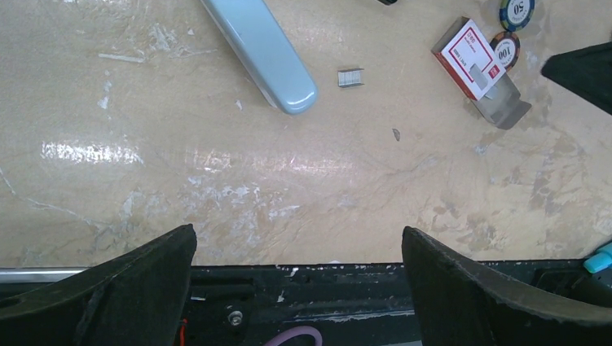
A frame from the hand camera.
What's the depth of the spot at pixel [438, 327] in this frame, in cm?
10.4 cm
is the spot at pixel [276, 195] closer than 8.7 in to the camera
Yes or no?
no
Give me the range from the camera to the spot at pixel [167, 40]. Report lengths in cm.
23.6 cm
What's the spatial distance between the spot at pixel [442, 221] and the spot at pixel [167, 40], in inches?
12.7 in
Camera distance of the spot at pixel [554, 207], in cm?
45.0 cm
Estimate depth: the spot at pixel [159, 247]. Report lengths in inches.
4.5 in
